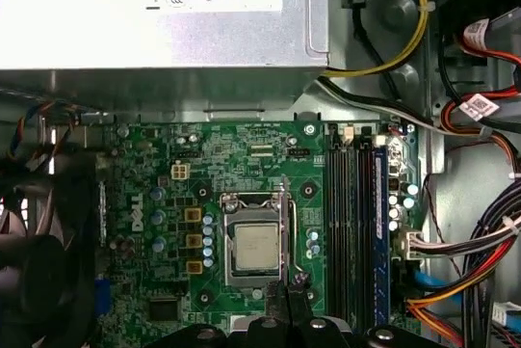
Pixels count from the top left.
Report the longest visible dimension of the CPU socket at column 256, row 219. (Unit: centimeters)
6.5
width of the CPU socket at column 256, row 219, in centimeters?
4.3
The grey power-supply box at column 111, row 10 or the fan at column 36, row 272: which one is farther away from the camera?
fan
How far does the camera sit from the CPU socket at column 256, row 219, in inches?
10.5
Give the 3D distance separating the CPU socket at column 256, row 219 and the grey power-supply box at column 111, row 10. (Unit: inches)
6.9
